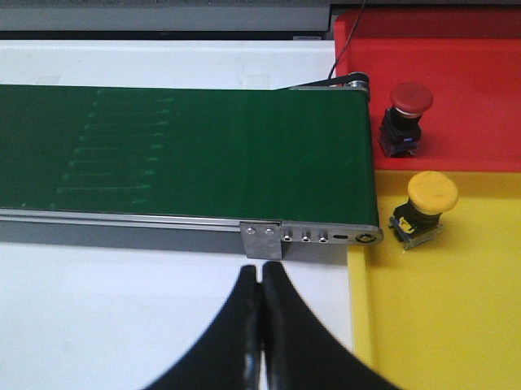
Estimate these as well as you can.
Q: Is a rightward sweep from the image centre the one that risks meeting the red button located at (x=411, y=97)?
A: yes
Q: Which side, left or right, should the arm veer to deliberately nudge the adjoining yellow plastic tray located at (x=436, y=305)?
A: right
